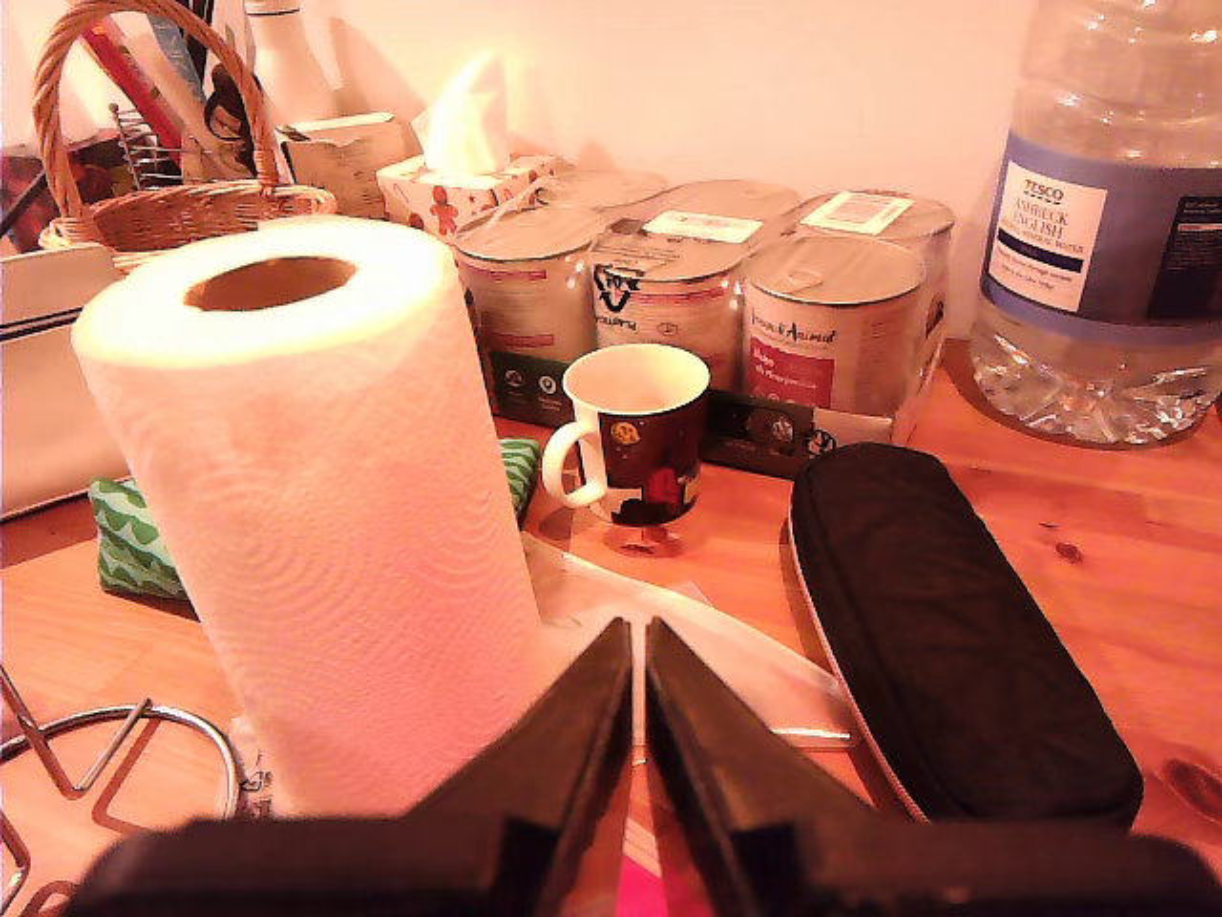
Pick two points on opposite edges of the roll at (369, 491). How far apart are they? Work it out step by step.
Actual size ≈ 10.4 cm
Edge pixels: (182, 577), (495, 435)
Size in pixels = √((495 - 182)² + (577 - 435)²) = 344 px
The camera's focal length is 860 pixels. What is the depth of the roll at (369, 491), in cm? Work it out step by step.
Distance from the camera = focal length · actual size / size in pixels = 860 · 10.4 / 344 = 26.0 cm
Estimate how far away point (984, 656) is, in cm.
34.2
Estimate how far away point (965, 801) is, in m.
0.297
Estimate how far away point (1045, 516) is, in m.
0.495
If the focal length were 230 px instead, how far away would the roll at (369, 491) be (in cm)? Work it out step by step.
Distance from the camera = focal length · actual size / size in pixels = 230 · 10.4 / 344 = 7.0 cm
